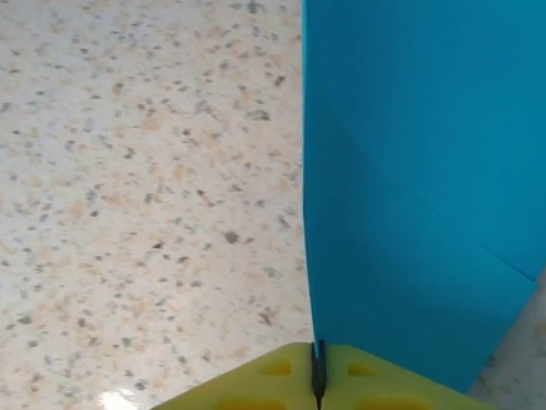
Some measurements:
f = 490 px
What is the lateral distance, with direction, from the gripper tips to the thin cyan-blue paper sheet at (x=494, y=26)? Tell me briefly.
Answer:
Roughly 4.7 cm right for the thin cyan-blue paper sheet.
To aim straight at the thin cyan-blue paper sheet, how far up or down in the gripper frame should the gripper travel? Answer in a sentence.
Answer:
Jog 5.3 cm up.
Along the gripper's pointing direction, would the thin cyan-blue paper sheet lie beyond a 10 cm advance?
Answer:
no
